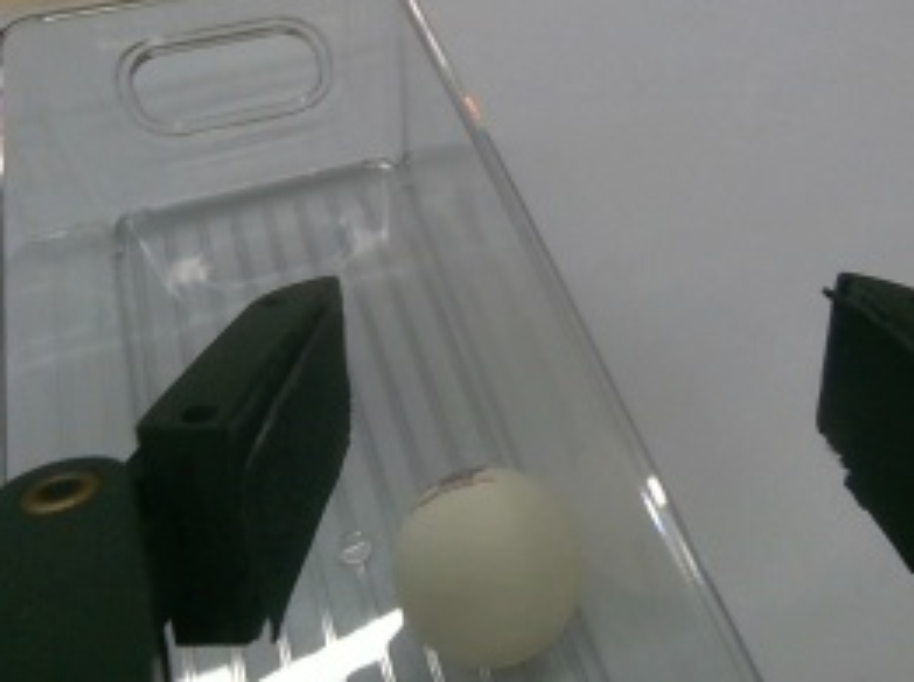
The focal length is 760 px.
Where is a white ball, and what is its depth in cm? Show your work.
Position in the image: (471, 568)
Opposite edges: (397, 568), (579, 568)
Span in the image = 579 - 397 = 182 px
Physical span ≈ 3.7 cm
Distance = focal length * physical span / span in the image = 760 * 3.7 / 182 = 15.5 cm
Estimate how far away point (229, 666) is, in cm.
17.2
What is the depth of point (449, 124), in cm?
26.9
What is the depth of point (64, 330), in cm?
21.6
